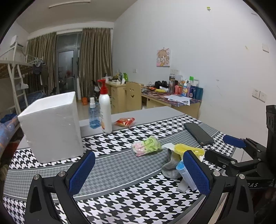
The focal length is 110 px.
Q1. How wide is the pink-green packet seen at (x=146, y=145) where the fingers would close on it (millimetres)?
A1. About 40 millimetres.

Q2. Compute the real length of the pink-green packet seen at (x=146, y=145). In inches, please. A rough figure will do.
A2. 3 inches or so.

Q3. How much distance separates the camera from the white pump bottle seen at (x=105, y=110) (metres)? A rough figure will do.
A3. Looks like 0.35 metres.

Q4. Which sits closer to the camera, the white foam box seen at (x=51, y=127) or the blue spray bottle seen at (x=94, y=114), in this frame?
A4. the white foam box

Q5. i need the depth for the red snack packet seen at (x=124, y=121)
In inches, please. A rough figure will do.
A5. 17 inches from the camera.

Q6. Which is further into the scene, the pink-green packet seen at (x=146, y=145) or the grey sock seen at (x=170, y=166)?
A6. The pink-green packet is farther.

